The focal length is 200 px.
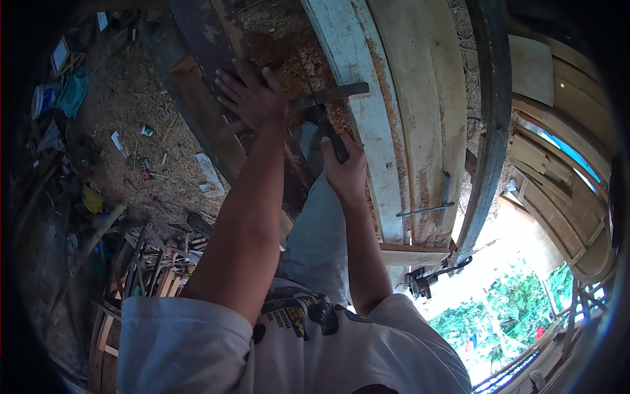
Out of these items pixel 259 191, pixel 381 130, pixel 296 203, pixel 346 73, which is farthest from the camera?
pixel 296 203

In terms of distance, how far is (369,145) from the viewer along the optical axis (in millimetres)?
522

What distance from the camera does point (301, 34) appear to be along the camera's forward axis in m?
0.60

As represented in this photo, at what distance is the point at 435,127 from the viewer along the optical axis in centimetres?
49.3

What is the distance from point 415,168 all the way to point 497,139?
0.40 meters

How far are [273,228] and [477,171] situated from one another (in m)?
0.85

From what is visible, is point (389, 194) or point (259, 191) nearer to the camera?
point (259, 191)

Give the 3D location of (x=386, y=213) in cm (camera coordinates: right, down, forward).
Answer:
(25.1, 3.8, 71.5)

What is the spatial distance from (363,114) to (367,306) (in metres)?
0.44

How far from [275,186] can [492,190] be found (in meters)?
0.97

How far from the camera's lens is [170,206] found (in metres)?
1.31

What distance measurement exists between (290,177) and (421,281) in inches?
40.87

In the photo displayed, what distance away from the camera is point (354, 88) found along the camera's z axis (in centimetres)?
40.0

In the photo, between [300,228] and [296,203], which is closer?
[300,228]

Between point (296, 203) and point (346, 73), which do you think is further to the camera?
point (296, 203)

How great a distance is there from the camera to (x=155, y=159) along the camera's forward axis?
1.02 metres

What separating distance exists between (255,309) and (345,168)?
260 millimetres

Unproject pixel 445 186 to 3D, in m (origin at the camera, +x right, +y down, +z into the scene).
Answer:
(0.451, -0.060, 0.611)

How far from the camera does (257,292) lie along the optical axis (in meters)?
0.18

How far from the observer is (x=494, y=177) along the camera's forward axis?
629mm

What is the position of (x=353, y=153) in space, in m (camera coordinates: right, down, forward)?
(0.063, -0.087, 0.345)

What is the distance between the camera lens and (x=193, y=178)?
45.83 inches

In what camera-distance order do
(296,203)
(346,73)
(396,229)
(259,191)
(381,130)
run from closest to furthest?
(259,191) → (346,73) → (381,130) → (296,203) → (396,229)
